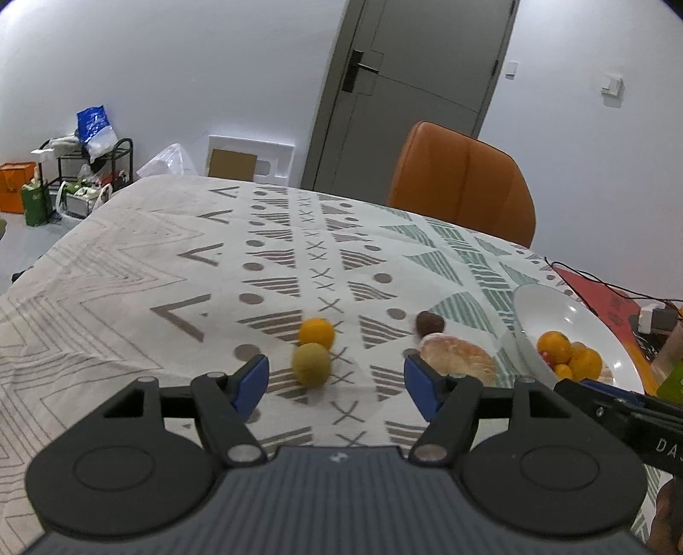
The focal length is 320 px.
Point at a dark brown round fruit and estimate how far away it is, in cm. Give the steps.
Position in the image: (427, 322)
Edge pixels: (415, 326), (443, 318)
Size in the image = sqrt((443 - 415)^2 + (326 - 318)^2) = 29 px
Real size ≈ 2.5 cm
Depth = focal length * real size / size in the image = 320 * 2.5 / 29 = 27.6 cm
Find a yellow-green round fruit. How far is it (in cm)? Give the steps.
Position in the image: (311, 365)
Edge pixels: (311, 343), (311, 387)
Size in the image = 387 - 343 = 44 px
Real size ≈ 2.8 cm
Depth = focal length * real size / size in the image = 320 * 2.8 / 44 = 20.4 cm
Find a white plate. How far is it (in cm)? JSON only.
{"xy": [544, 309], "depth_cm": 32.2}
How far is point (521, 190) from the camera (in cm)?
76.5
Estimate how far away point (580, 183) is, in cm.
87.9
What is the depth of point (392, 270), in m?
0.325
